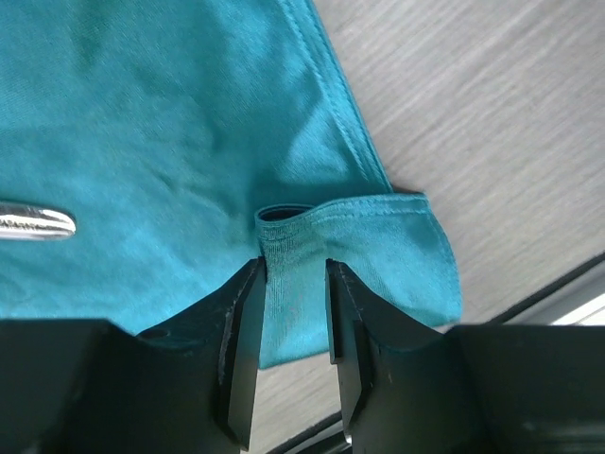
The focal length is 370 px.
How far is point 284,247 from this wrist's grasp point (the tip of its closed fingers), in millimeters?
14

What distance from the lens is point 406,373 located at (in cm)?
4.8

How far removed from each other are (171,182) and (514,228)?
0.17 meters

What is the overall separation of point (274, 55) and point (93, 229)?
0.319 ft

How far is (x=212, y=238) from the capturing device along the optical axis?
16.0cm

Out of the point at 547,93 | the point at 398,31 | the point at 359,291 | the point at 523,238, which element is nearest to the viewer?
the point at 359,291

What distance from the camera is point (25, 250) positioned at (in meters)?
0.15

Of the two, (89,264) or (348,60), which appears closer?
(348,60)

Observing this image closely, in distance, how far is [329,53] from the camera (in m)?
0.12

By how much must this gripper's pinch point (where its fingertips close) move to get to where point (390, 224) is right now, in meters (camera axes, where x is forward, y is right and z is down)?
(0.012, 0.041, -0.019)

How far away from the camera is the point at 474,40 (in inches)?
5.25

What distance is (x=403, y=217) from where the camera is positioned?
16.1 cm

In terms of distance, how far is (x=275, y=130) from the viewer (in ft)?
0.44

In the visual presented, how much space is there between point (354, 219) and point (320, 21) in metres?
0.07

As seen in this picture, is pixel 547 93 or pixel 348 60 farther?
pixel 547 93

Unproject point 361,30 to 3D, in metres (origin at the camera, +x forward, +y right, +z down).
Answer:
(0.124, 0.019, -0.066)

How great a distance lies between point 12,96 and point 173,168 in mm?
52

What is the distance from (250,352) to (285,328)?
0.08 metres

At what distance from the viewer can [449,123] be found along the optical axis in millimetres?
149

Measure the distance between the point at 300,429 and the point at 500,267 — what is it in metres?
0.18

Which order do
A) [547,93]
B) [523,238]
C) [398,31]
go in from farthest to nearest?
[523,238], [547,93], [398,31]

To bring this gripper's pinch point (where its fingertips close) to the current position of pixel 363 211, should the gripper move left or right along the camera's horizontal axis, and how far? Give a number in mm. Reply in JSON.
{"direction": "right", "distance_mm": 28}

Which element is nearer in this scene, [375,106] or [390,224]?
[375,106]

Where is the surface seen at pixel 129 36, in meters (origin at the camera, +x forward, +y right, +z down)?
(0.110, -0.053, -0.057)

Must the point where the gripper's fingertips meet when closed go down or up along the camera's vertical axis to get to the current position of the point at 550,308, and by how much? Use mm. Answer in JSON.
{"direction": "down", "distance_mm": 37}

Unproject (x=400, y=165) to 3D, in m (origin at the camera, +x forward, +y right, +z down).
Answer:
(0.156, 0.041, -0.025)

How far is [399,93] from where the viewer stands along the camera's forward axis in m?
0.14
